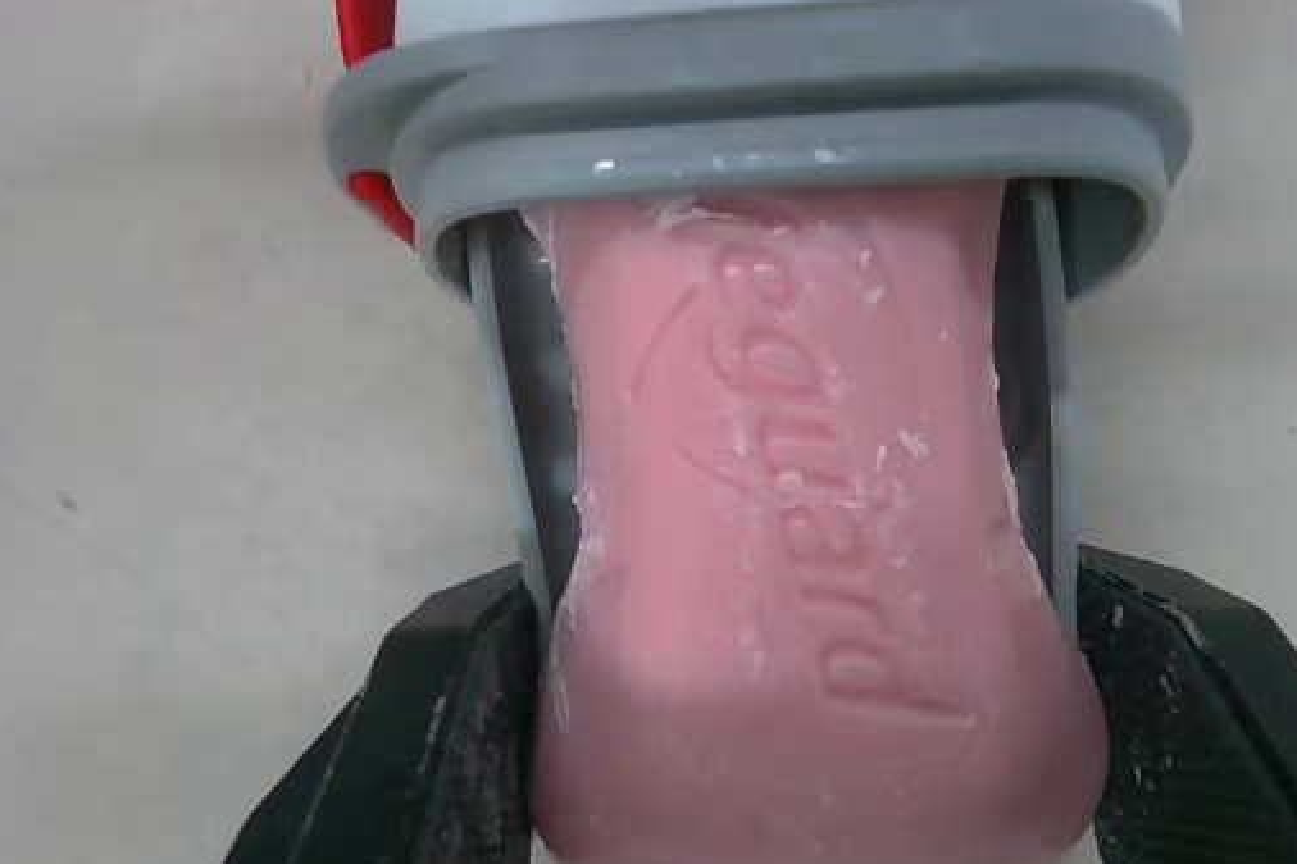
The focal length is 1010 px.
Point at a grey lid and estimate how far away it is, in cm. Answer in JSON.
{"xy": [1047, 83], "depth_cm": 7.0}
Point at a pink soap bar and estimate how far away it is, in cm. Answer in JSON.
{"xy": [824, 731], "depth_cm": 7.5}
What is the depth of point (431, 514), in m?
0.114
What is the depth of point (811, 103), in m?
0.071
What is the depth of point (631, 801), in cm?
7.7
